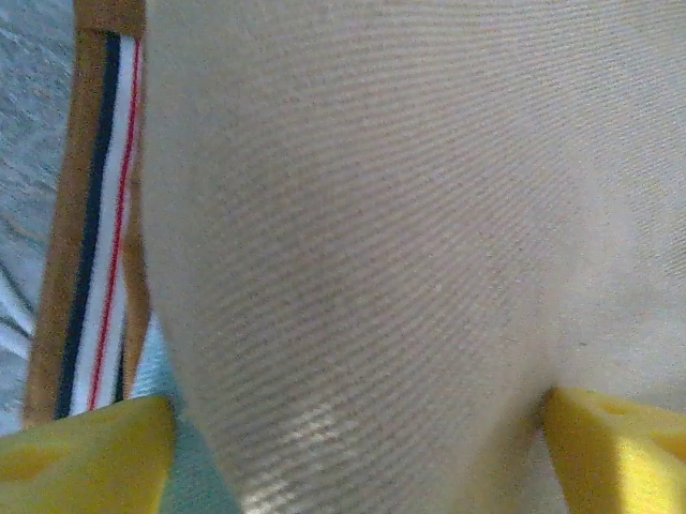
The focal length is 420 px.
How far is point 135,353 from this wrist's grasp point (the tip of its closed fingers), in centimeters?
7.2

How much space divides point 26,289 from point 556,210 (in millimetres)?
224

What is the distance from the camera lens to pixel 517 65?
0.316 ft

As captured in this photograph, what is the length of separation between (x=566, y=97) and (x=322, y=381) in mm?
89

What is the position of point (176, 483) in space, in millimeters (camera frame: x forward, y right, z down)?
(89, -37, 48)

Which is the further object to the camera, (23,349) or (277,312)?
(23,349)

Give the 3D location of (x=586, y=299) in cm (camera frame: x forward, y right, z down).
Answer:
(10.5, 6.0, 1.1)

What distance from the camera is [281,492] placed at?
0.069 m

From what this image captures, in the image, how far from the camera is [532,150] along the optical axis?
0.095 m

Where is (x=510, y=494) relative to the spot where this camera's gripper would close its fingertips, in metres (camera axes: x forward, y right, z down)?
(0.002, 0.036, 0.019)

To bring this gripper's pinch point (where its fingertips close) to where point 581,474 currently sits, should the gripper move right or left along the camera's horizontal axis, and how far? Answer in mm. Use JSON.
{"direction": "right", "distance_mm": 44}

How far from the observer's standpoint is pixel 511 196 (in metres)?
0.091

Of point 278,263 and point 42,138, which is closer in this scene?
point 278,263

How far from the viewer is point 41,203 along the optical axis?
7.84 inches

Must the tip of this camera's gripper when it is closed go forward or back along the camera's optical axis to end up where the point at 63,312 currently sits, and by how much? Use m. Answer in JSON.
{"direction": "forward", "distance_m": 0.035}

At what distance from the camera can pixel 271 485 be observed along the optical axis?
6.9 centimetres

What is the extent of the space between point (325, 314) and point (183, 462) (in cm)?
4.9

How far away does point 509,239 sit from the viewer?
90mm

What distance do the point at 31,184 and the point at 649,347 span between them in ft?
0.846

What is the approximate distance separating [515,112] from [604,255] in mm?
45

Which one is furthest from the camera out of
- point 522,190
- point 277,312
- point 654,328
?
point 654,328

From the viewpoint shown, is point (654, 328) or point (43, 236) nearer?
point (654, 328)

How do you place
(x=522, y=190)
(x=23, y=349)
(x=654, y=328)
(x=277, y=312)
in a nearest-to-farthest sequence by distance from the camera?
(x=277, y=312) → (x=522, y=190) → (x=654, y=328) → (x=23, y=349)

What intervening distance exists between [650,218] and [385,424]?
0.097m

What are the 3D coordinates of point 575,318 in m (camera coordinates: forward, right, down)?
(0.103, 0.056, 0.015)

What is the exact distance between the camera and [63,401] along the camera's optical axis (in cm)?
12.6

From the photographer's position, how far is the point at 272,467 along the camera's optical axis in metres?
0.069
